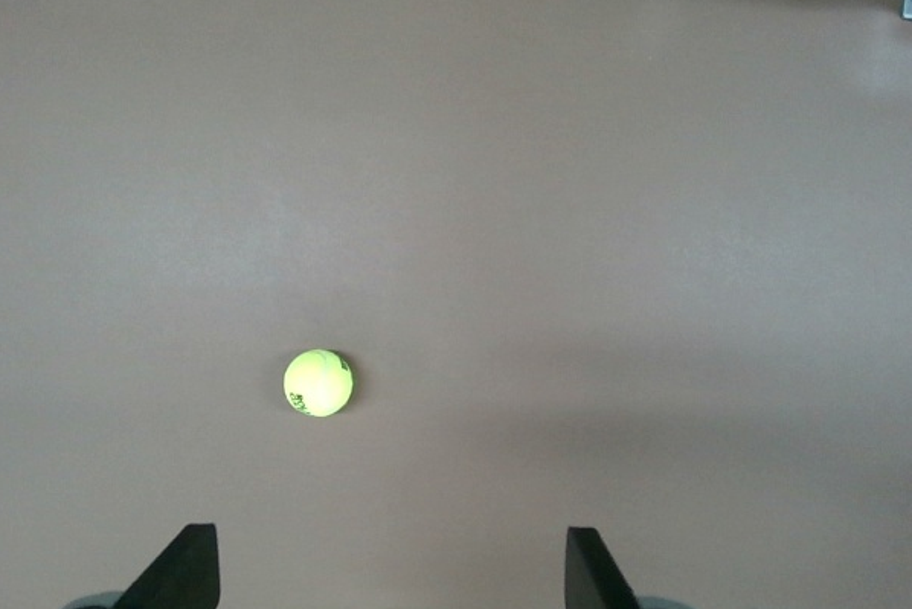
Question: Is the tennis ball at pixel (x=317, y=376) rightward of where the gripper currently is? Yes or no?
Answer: no

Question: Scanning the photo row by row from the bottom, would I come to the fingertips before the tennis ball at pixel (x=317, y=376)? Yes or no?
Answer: yes

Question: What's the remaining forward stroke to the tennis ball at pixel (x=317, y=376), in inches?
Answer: 16.5

